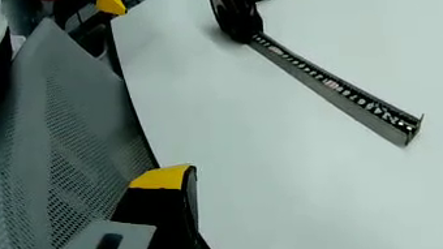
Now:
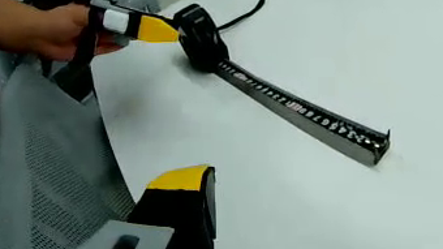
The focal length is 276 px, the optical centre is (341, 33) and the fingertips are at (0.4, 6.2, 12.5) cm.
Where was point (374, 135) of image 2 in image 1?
[408, 118]
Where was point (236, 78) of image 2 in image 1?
[271, 52]
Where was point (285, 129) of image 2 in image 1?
[319, 105]
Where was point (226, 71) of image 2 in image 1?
[260, 43]
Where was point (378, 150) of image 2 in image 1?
[411, 132]
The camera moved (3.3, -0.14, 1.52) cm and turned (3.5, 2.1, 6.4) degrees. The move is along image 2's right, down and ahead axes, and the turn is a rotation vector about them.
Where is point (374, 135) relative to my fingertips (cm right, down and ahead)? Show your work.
Same point in image 1: (408, 118)
Lens distortion: small
With the camera's turn undone = (408, 118) rotated by (-3.5, -2.1, -6.4) degrees = (409, 128)
Parallax in x = 409 − 374 = 35 px
Pixels from centre = 409 − 341 = 68 px
Depth = (focal length × move right − pixels from centre × move ahead) ÷ parallax = (276 × 3.3 − 68 × 1.52) ÷ 35 = (910.8 − 103.36) ÷ 35 = 807.44 ÷ 35 = 23.1 cm
Right of the camera ≈ 2.9 cm
Down from the camera ≈ 9.1 cm
Offset = (right, down, depth) − fingertips = (2.9, 9.1, 23.1) − (0.4, 6.2, 12.5) = (2.5, 2.9, 10.6) cm
Would the fingertips close on that exact spot? no
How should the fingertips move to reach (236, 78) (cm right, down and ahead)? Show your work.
Same point in image 1: (271, 52)
Lens distortion: too large to triangulate
Depth by eye ≈ 31.7 cm
Right of the camera ≈ -12.9 cm
Down from the camera ≈ 5.6 cm
Offset = (right, down, depth) − fingertips = (-12.9, 5.6, 31.7) − (0.4, 6.2, 12.5) = (-13.3, -0.6, 19.2) cm
Would the fingertips close on that exact spot? no
